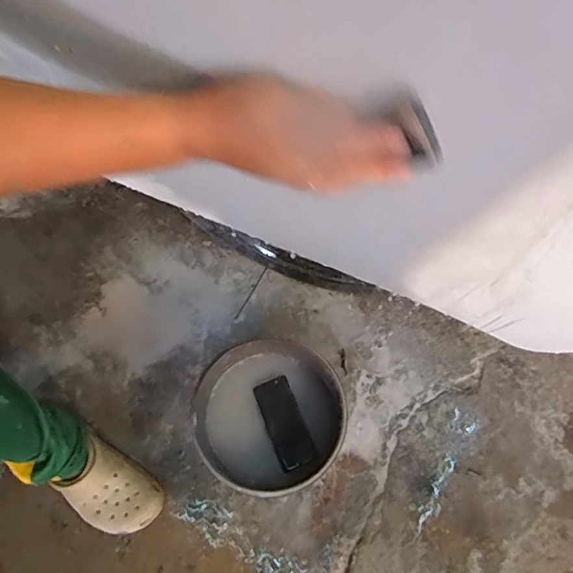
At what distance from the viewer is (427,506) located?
0.907 metres

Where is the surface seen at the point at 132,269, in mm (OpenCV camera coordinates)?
(-337, -38, 1071)

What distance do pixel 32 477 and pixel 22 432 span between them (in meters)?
0.104

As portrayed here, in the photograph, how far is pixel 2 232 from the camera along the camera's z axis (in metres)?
1.112

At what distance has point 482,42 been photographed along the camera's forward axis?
0.991 feet

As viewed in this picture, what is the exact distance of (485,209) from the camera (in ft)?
1.309

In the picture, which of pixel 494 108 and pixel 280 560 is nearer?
pixel 494 108

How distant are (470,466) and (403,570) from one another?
0.736 feet

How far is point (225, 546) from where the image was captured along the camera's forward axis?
0.877 m

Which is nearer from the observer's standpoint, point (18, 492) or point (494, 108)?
point (494, 108)

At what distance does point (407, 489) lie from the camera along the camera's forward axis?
0.914m

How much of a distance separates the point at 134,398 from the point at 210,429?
25.6 centimetres

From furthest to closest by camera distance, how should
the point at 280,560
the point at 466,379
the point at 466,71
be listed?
the point at 466,379
the point at 280,560
the point at 466,71

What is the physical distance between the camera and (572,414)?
97.3 cm

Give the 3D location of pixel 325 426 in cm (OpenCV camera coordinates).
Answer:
(6.2, 22.5, 78.5)

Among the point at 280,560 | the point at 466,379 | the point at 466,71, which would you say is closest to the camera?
the point at 466,71

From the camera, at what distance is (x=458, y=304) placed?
0.600 meters

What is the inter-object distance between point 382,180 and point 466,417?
2.407 ft

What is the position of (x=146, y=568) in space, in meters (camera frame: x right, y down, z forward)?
(-0.246, 0.495, 0.859)

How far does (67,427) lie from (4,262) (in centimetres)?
44.9

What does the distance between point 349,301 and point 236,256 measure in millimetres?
269

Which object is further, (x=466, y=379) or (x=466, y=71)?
(x=466, y=379)

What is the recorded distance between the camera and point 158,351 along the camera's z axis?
1.010 m
